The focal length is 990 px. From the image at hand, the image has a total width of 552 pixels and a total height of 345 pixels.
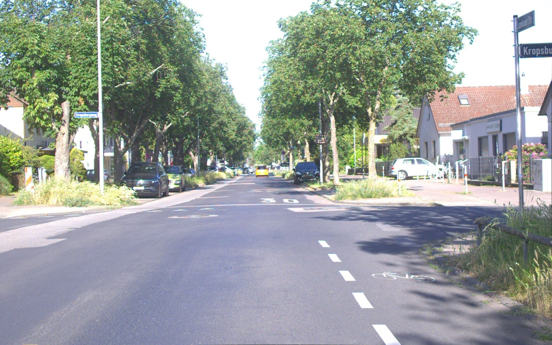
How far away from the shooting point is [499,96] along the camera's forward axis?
70695 millimetres

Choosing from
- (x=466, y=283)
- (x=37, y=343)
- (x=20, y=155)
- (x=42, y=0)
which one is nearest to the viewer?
(x=37, y=343)

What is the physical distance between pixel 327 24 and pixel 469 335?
88.2ft

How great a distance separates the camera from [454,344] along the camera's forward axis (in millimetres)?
8028

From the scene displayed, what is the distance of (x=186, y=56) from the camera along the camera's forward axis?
53.6 metres

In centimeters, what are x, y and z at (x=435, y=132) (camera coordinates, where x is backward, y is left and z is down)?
(-7349, -1203, -274)

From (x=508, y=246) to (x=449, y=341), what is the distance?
4685mm

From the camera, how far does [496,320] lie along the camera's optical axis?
30.5ft

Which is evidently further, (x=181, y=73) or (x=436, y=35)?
(x=181, y=73)

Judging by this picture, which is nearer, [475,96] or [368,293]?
[368,293]

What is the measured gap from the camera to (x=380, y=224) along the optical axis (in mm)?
19639

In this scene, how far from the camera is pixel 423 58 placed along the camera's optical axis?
1328 inches

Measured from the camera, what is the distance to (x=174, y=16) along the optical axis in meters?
47.3

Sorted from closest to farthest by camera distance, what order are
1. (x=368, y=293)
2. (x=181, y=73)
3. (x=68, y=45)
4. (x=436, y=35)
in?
(x=368, y=293) < (x=436, y=35) < (x=68, y=45) < (x=181, y=73)

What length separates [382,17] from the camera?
3539cm

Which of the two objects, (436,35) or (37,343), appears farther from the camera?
(436,35)

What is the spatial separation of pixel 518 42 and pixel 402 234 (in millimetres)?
5497

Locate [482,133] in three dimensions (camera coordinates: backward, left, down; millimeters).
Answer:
(-57726, -12191, -2047)

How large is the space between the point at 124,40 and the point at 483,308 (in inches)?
1179

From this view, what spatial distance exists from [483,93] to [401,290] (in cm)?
6209

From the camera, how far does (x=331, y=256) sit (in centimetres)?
1442

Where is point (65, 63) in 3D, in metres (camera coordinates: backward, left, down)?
(-37.79, 8.00, -4.00)

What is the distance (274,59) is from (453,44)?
92.0ft
